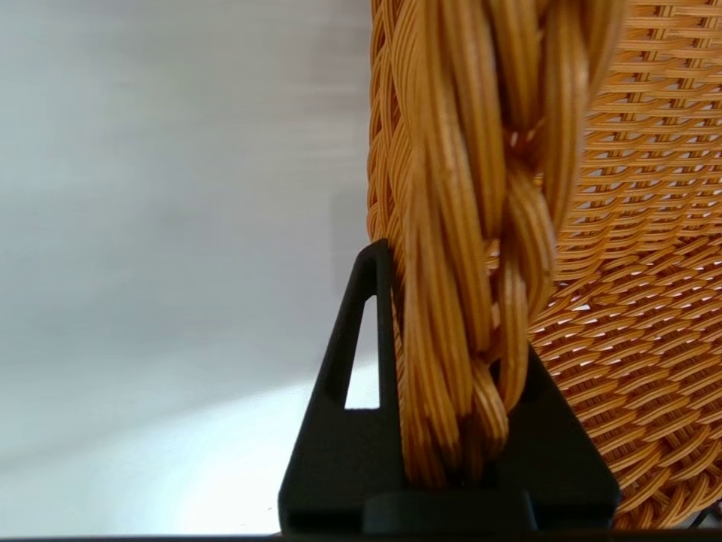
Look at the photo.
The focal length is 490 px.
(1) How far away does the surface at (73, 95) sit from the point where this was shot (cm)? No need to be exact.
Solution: 14 cm.
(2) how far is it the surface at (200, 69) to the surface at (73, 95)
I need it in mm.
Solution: 35 mm.
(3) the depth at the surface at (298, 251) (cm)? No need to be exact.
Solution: 20 cm.
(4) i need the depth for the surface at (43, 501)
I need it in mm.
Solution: 207 mm.
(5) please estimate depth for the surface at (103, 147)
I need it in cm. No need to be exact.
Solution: 15 cm.
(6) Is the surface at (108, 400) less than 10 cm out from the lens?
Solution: No.
